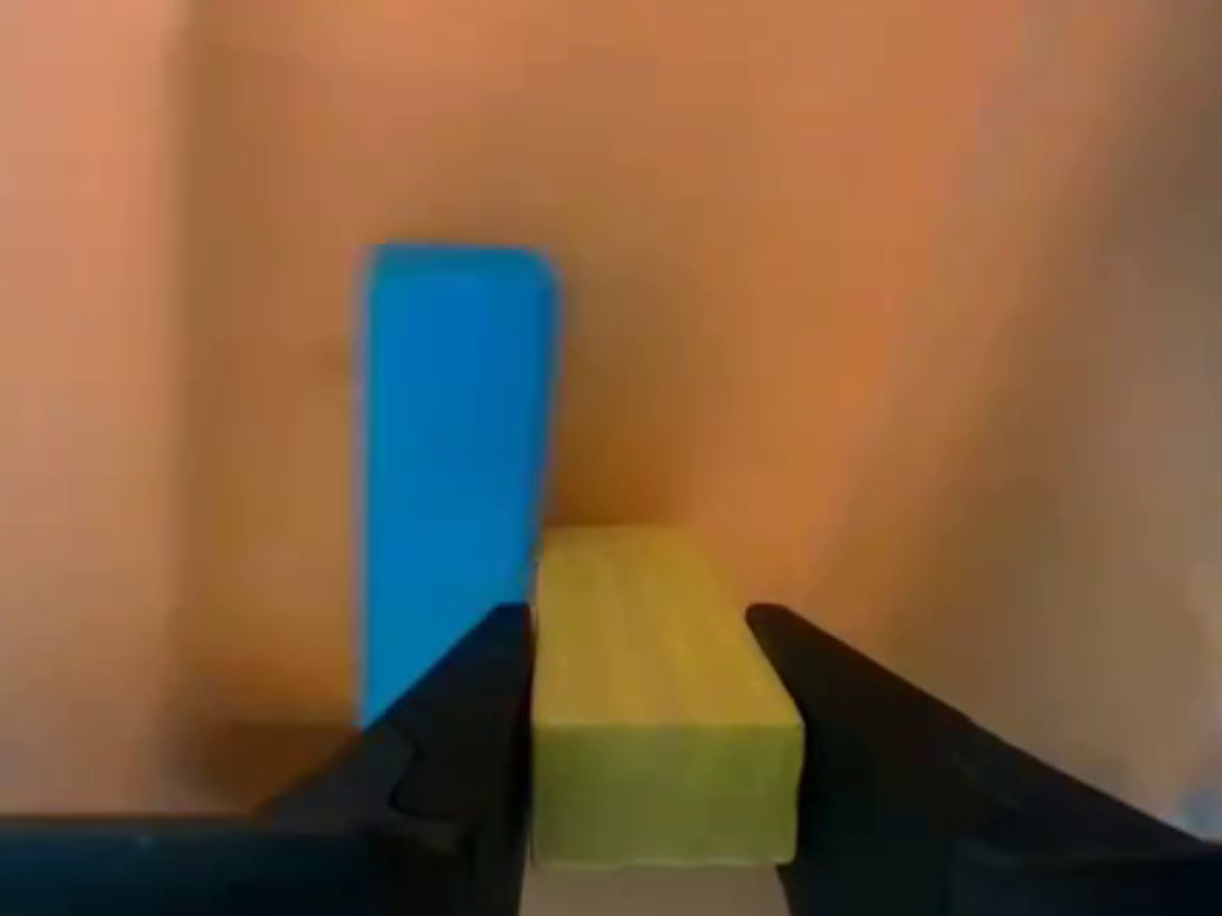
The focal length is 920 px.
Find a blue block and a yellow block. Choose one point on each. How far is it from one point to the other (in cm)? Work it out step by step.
Blue block: pixel (460, 313), depth ≈ 10.0 cm
Yellow block: pixel (670, 733), depth ≈ 7.6 cm
Offset across the image ≈ 4.4 cm
Depth offset = 10.0 − 7.6 = 2.4 cm
Straight-line distance = √(offset across the image² + depth offset²) = √(4.4² + 2.4²) = 5.0 cm
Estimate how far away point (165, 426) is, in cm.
12.5
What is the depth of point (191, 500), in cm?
13.1
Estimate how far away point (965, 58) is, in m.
0.117
